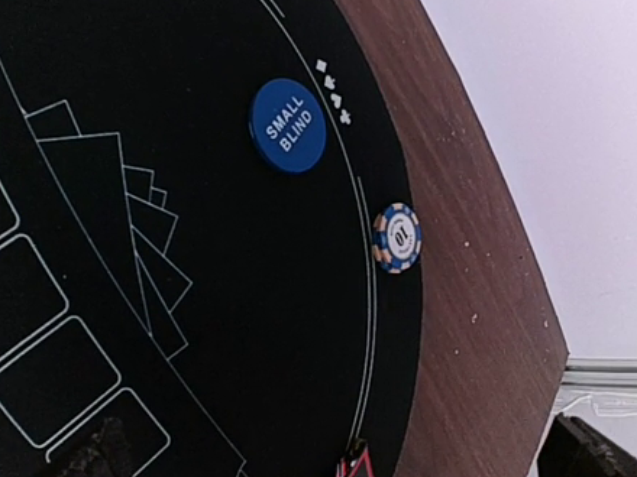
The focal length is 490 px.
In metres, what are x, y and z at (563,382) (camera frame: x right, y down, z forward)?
(0.309, 0.189, 0.557)

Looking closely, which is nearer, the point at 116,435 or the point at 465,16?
the point at 116,435

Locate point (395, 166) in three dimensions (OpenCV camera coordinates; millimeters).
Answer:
(49, -45, 305)

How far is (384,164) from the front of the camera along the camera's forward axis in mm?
296

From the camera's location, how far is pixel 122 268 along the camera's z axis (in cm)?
18.2

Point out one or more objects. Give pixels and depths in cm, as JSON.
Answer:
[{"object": "lone striped chip", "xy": [397, 239], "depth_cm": 29.0}]

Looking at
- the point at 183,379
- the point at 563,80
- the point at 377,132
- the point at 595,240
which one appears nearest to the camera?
the point at 183,379

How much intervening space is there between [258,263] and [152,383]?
0.07 m

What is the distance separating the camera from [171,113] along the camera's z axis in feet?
0.66

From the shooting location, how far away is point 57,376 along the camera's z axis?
16.1 cm

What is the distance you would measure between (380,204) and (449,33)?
17.7 cm

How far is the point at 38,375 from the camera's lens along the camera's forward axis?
0.511 ft

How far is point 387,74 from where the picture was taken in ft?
1.02

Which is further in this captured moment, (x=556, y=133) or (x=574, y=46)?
(x=556, y=133)

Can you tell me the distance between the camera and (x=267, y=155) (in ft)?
0.76

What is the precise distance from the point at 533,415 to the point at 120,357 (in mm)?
424

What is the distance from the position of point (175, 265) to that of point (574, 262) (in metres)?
0.41

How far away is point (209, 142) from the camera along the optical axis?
21.3 centimetres
